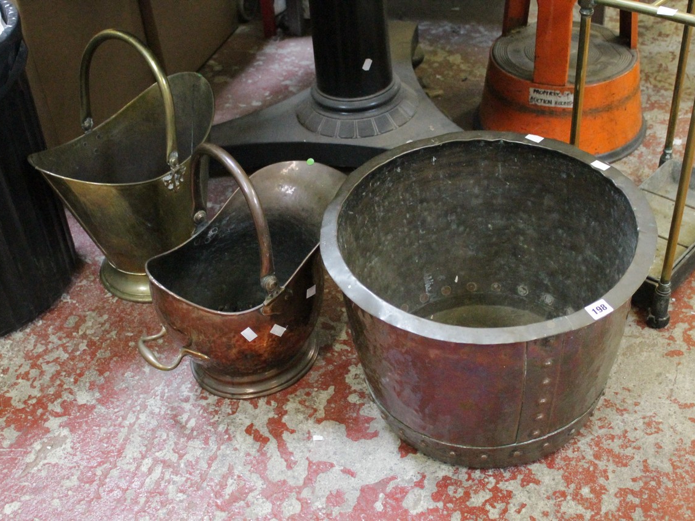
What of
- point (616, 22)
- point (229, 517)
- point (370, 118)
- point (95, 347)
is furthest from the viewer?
point (616, 22)

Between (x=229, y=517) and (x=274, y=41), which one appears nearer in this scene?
(x=229, y=517)

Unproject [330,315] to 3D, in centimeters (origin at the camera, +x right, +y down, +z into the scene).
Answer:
(-5, 16, 224)

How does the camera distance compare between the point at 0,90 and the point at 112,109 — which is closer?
the point at 0,90

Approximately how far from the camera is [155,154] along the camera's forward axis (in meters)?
2.44

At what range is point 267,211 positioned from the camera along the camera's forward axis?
2128 millimetres

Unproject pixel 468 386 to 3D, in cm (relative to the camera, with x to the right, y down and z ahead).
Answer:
(24, 25, 151)

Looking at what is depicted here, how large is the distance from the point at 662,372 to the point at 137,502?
132 centimetres

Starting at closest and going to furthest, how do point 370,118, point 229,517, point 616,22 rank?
point 229,517, point 370,118, point 616,22

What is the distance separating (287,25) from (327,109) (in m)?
1.22

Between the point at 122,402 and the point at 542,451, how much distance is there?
1062 mm

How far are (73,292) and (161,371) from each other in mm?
470

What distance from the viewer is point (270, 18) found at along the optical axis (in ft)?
11.9

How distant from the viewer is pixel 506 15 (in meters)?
2.84

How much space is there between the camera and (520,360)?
1445mm

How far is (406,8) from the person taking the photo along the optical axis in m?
3.79

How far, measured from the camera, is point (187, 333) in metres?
1.82

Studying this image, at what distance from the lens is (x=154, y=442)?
6.26 feet

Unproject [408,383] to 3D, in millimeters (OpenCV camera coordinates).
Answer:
(127, 254, 1594)

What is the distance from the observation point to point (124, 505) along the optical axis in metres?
1.78

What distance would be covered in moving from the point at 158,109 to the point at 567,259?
131 cm

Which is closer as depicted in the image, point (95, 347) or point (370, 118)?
point (95, 347)

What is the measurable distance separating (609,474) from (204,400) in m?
1.00
